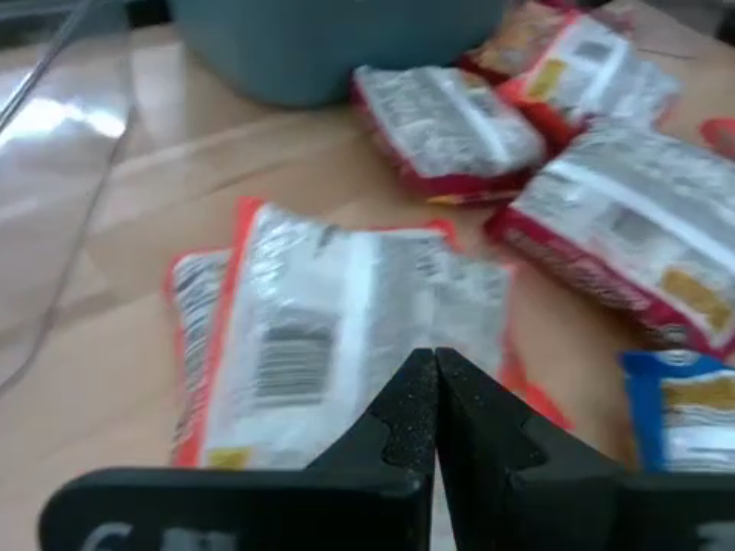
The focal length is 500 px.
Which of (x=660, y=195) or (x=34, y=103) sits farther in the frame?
(x=34, y=103)

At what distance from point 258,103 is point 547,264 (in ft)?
0.719

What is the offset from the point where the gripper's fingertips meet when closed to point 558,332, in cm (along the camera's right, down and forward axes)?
(8.4, 0.9, 14.2)

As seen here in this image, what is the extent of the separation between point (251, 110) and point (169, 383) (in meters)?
0.203

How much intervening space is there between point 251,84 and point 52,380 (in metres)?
0.216

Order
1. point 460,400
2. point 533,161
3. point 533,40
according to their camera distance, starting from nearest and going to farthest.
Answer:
point 460,400, point 533,161, point 533,40

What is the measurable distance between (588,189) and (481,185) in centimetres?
6.1

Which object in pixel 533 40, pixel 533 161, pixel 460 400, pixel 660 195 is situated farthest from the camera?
pixel 533 40

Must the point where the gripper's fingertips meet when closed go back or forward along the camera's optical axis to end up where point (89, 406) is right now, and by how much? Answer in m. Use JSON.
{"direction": "forward", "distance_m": 0.087}

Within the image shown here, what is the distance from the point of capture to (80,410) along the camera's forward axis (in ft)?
0.637

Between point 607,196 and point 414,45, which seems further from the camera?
point 414,45

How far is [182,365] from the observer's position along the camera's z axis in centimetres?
21.2

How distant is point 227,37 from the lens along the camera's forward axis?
1.023 feet

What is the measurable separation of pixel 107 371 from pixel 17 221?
0.103 meters

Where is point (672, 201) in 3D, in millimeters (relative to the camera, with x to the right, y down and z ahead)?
(154, -37, 243)

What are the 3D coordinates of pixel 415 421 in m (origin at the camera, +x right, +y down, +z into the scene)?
(0.007, 0.021, 0.070)

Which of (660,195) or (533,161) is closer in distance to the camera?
(660,195)

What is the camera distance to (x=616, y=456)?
8.47 inches

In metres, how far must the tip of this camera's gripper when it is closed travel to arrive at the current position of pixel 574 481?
0.067

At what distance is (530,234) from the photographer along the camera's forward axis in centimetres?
26.4

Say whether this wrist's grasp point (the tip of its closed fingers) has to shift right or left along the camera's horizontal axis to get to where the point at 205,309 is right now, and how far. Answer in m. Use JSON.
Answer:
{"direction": "left", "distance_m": 0.084}

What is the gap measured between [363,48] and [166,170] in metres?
0.148

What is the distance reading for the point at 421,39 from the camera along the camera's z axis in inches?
14.04

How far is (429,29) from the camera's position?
353 millimetres

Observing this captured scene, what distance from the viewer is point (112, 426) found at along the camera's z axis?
0.629 ft

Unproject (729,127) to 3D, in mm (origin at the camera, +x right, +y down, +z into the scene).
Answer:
(260, -106, 344)

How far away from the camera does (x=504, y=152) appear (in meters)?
0.288
